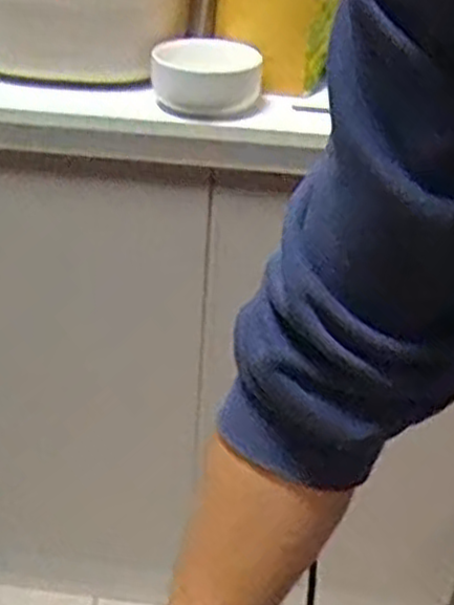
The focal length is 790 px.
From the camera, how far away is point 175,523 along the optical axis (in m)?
1.33

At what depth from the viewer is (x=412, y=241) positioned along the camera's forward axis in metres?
0.34

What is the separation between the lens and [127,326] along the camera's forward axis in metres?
1.19

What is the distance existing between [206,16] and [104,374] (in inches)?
21.56

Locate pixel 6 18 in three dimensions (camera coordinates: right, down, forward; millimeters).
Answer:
(-216, -279, 765)

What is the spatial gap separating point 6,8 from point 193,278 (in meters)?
0.54

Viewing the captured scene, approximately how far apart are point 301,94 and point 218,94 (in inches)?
3.82

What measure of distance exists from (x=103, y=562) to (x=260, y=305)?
992 millimetres

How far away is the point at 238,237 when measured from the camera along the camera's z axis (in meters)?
0.90

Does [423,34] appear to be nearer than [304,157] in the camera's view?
Yes

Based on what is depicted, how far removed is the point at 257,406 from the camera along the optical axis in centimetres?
40.4

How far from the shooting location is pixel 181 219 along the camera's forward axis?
1.14 m

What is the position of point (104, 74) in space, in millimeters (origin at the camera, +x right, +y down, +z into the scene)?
(-135, -251, 865)

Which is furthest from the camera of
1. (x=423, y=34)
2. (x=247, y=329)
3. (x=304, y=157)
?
(x=304, y=157)

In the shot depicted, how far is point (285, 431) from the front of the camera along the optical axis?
1.353 ft

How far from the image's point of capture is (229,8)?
2.764 feet

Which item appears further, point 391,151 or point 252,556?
point 252,556

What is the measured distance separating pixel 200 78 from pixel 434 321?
54.1cm

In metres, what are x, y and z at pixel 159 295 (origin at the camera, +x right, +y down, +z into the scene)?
(-0.101, -0.011, 1.192)

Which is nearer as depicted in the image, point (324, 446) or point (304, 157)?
point (324, 446)

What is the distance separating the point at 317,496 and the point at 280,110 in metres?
0.53

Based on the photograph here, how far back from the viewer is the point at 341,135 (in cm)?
33.5

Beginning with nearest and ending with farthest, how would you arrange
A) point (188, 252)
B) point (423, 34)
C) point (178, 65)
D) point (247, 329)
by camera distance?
point (423, 34) → point (247, 329) → point (178, 65) → point (188, 252)
